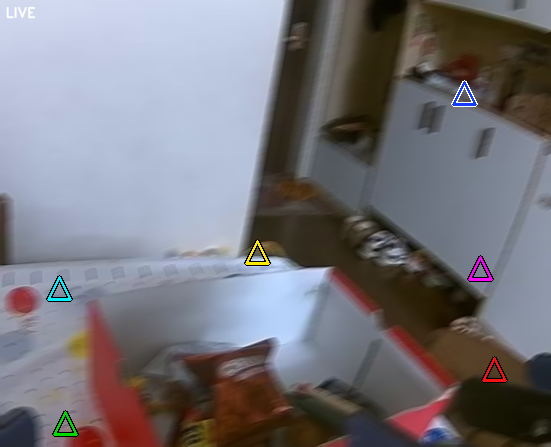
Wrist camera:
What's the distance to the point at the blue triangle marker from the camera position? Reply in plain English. 223.2 cm or so.
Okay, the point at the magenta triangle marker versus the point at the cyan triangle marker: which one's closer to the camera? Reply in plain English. The point at the cyan triangle marker is closest.
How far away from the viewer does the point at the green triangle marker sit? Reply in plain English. Around 37.0 cm.
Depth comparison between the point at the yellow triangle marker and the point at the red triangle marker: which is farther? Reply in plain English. The point at the yellow triangle marker is the farther one.
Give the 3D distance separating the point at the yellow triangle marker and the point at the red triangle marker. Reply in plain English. Roughly 95.8 cm.
